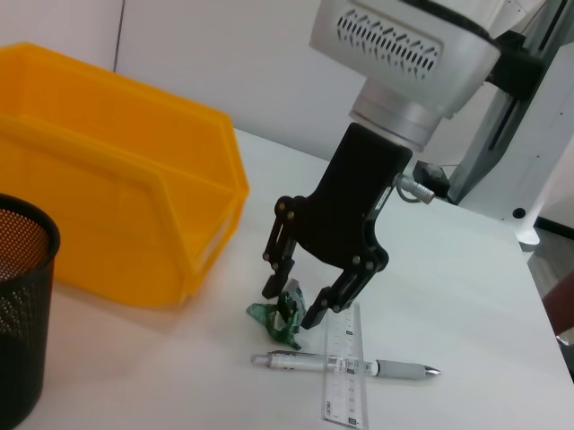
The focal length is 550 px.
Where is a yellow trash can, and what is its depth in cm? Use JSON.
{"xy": [132, 166], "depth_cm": 32.7}
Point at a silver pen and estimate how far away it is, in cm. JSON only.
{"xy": [282, 360], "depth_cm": 38.3}
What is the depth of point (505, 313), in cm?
53.9
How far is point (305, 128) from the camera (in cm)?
76.6
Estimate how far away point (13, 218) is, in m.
0.29
